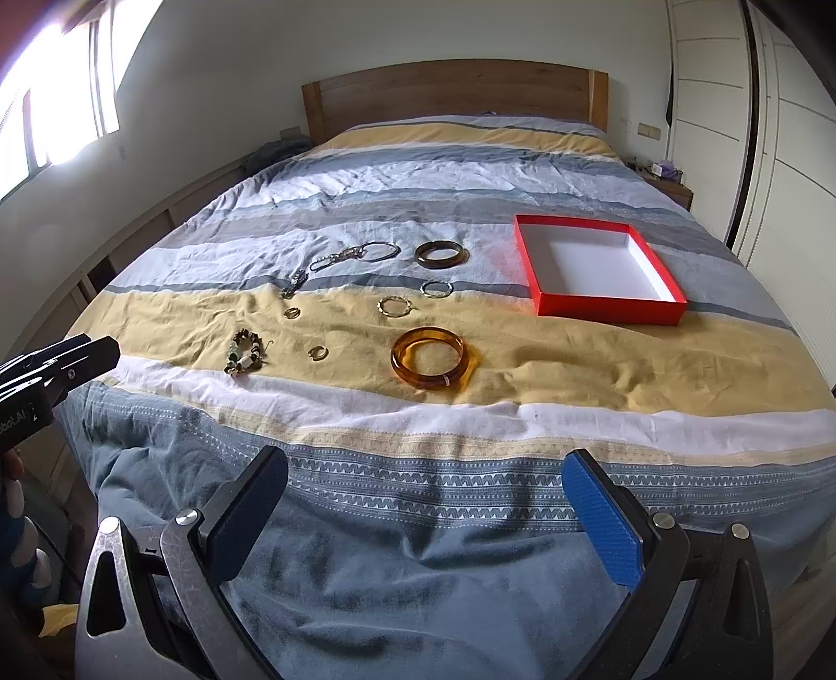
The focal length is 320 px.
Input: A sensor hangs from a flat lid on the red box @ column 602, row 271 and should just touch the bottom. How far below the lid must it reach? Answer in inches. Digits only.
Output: 1.5
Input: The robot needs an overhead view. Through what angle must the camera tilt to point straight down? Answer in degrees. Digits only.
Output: 47
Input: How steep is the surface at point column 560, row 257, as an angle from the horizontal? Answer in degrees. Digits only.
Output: 3
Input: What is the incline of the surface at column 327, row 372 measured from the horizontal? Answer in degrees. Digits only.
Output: 0
